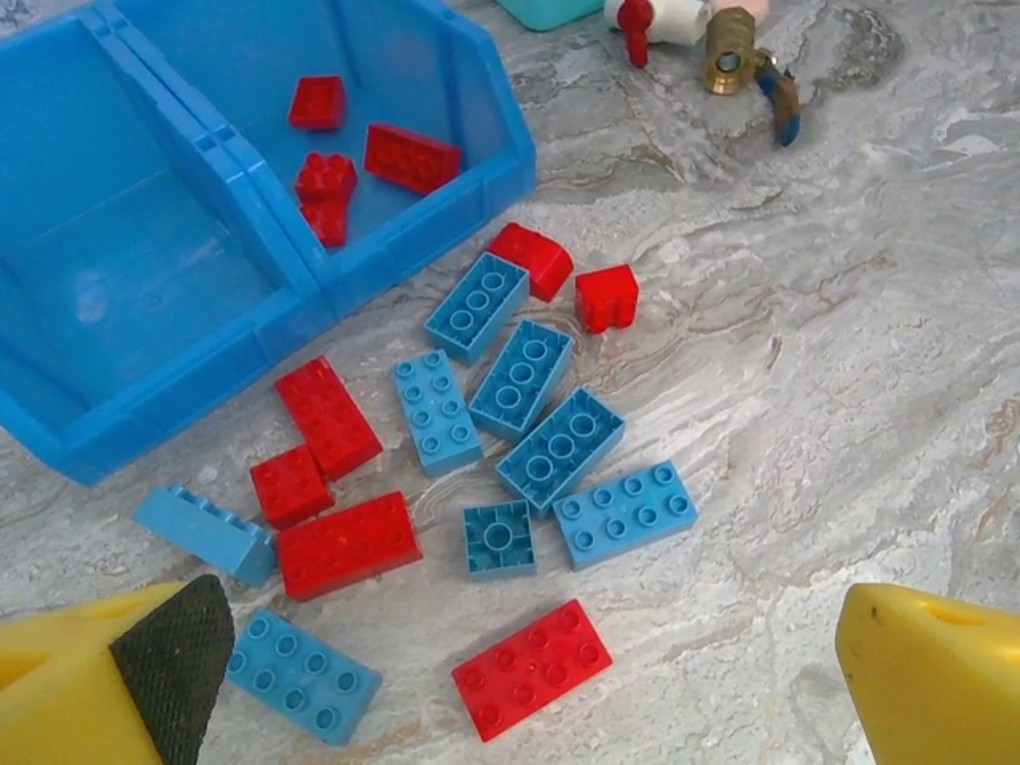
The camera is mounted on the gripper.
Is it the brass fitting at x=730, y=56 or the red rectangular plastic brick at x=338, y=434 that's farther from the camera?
The brass fitting
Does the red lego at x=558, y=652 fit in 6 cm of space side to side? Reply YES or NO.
YES
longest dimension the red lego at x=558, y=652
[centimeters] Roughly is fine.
6 cm
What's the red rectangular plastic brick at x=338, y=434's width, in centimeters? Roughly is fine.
3 cm
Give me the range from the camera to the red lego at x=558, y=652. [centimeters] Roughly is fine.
27 cm
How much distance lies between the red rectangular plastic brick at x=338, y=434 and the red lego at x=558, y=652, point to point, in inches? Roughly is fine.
6 in
